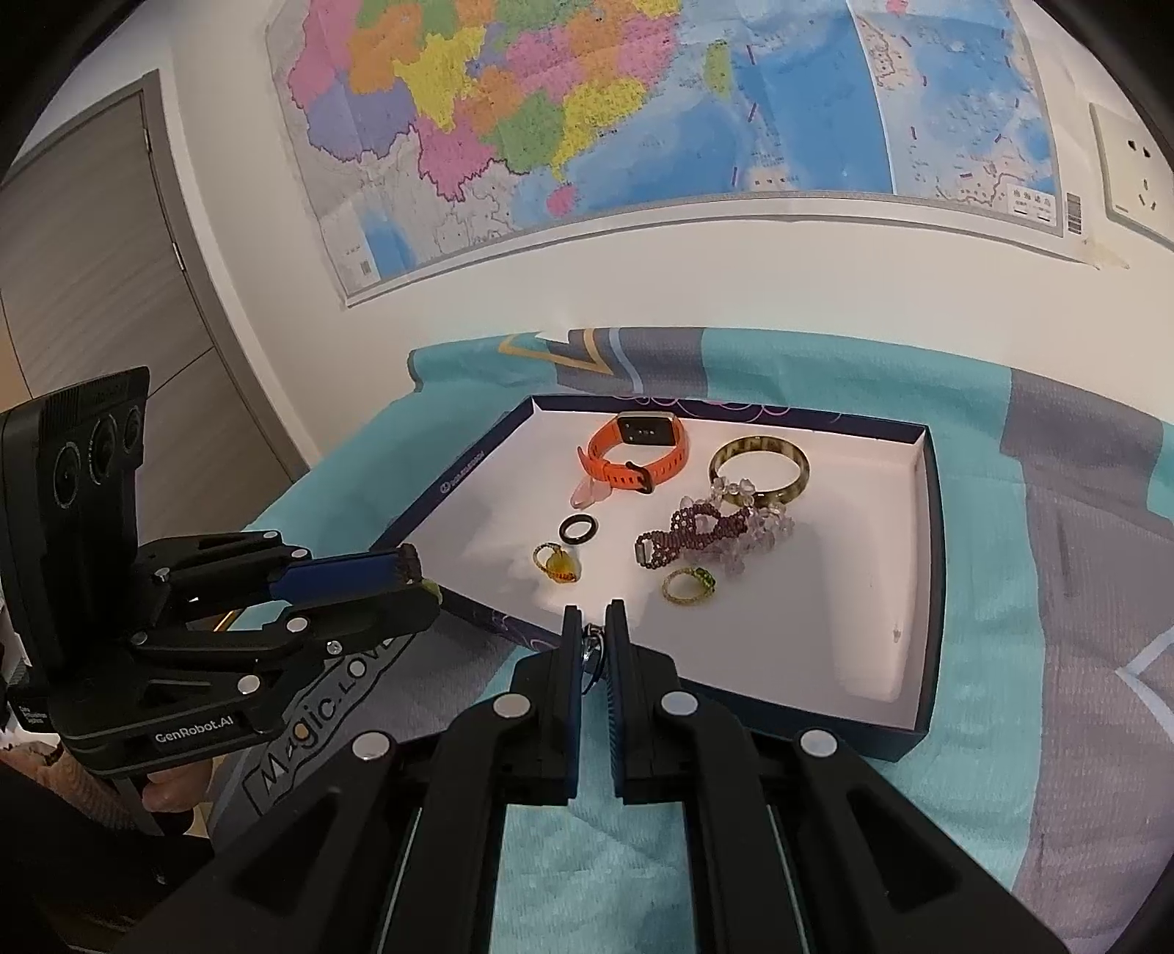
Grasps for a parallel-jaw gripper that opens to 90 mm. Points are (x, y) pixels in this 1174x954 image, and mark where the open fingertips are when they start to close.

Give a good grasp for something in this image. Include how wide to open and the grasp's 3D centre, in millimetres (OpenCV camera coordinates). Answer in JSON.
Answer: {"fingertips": [[556, 538], [561, 611]], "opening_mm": 54, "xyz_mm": [-16, 34, 238]}

